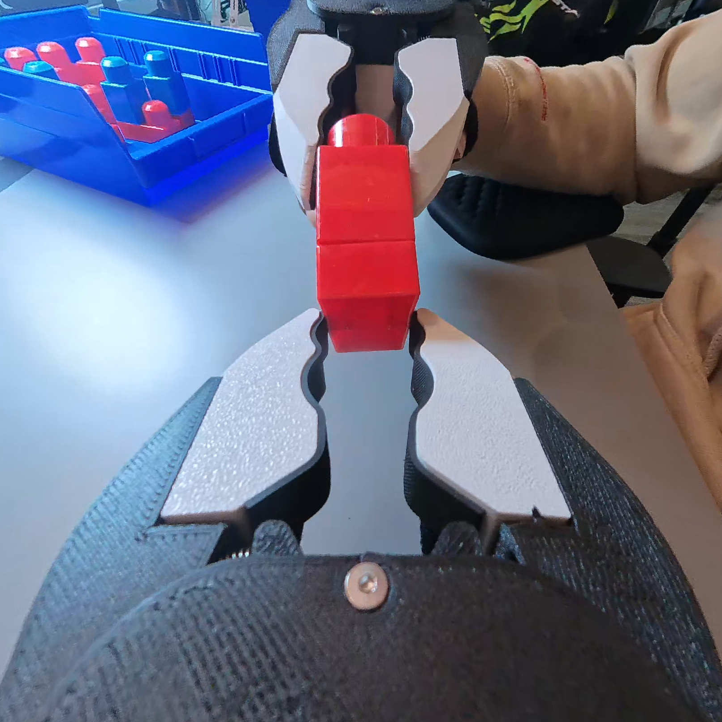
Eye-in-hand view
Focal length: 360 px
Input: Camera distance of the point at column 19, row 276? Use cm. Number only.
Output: 28.1
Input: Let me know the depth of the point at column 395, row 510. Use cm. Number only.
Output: 18.2
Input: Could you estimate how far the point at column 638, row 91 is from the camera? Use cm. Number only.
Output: 25.8
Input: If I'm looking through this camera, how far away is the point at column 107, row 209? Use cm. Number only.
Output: 33.9
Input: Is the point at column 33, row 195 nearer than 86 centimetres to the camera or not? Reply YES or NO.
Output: YES.
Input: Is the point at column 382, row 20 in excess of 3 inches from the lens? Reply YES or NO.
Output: YES.
